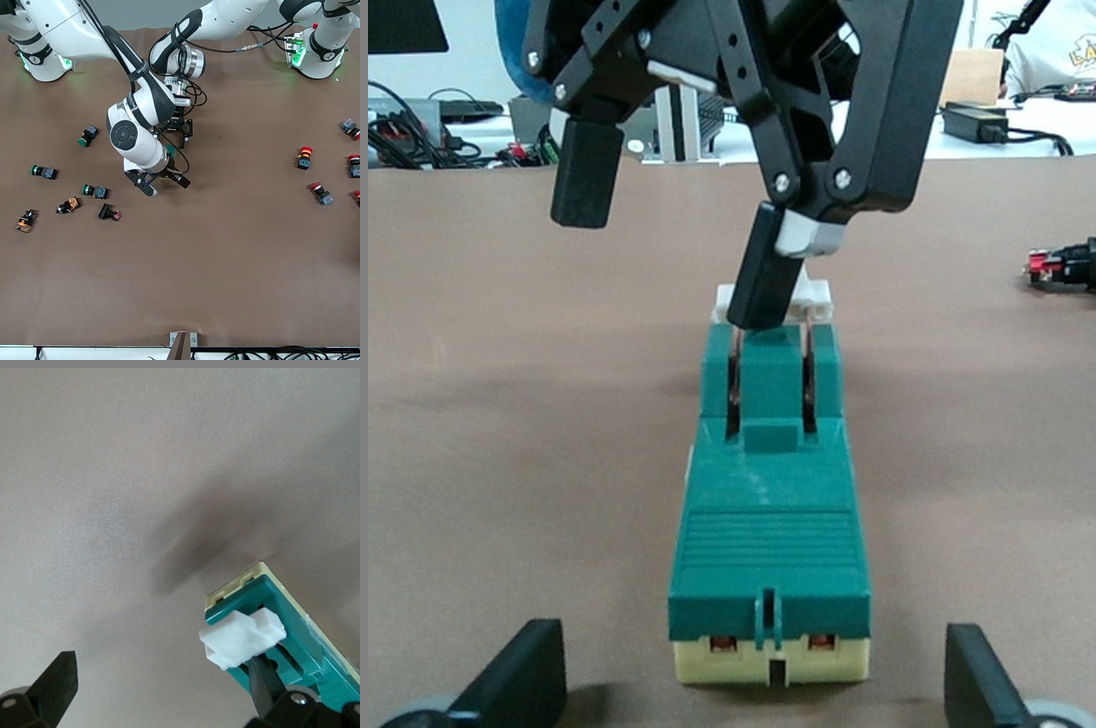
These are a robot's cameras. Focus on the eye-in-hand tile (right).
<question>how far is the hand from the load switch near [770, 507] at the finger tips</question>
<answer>0.040 m from the fingertips.</answer>
